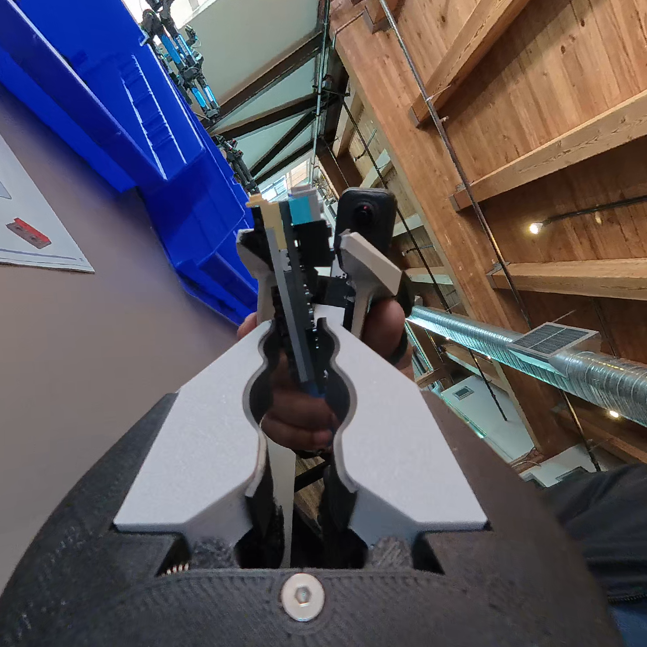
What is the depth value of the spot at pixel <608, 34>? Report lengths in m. 2.72 m
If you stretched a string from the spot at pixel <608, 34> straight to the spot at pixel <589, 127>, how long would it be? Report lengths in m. 0.55 m
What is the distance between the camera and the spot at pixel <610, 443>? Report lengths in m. 4.38 m
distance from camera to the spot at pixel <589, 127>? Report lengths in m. 2.79 m
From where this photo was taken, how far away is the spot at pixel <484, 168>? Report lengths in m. 4.59 m
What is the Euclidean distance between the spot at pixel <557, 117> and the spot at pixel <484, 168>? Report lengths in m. 1.23 m
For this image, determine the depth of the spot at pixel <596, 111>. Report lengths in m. 3.03 m
